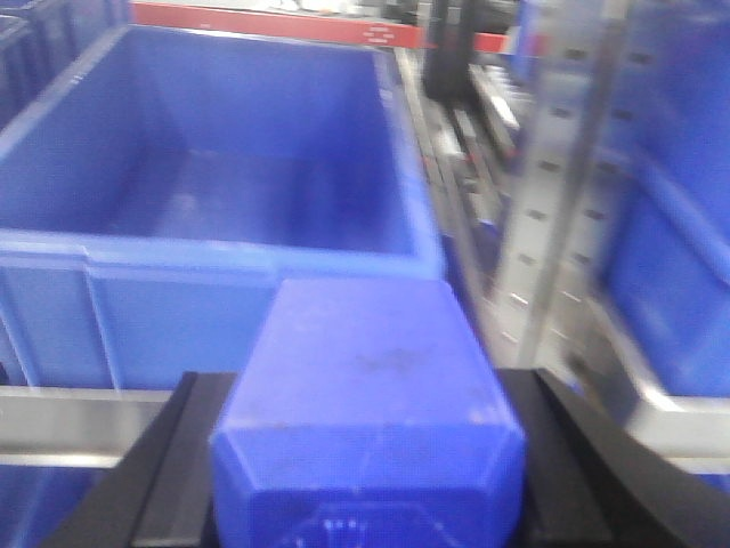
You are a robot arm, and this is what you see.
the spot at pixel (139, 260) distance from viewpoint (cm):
37
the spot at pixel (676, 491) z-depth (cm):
7
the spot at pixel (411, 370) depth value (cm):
8
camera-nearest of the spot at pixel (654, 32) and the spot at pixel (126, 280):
spot at pixel (126, 280)
